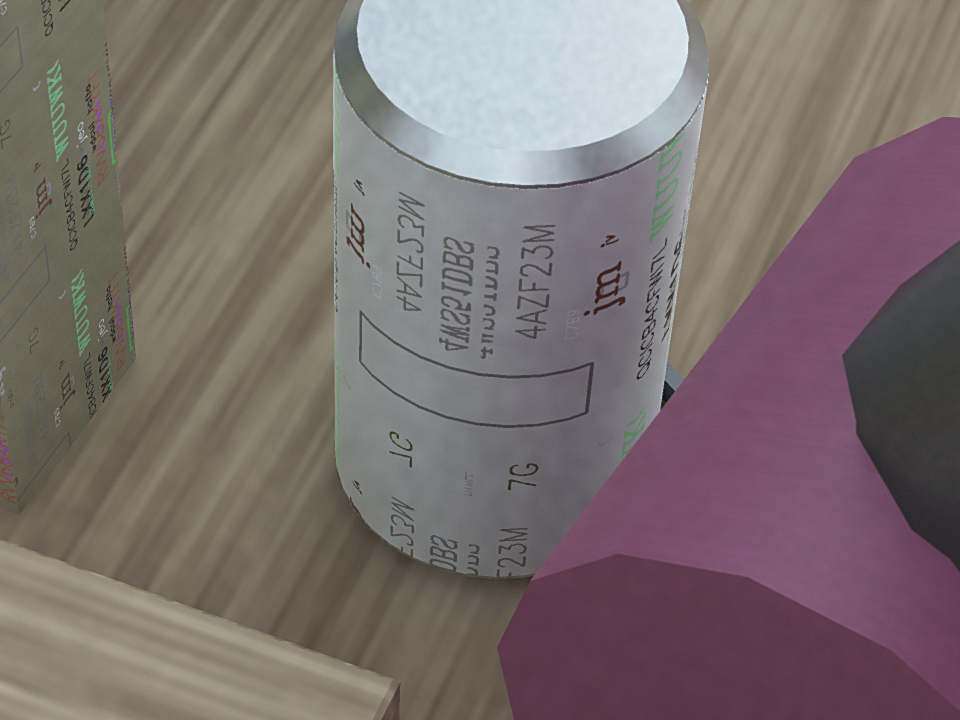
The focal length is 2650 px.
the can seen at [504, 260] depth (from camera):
18.1 inches
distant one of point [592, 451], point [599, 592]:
point [592, 451]
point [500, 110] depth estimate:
17.7 inches
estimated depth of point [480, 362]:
18.9 inches
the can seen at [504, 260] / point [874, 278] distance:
3.2 inches
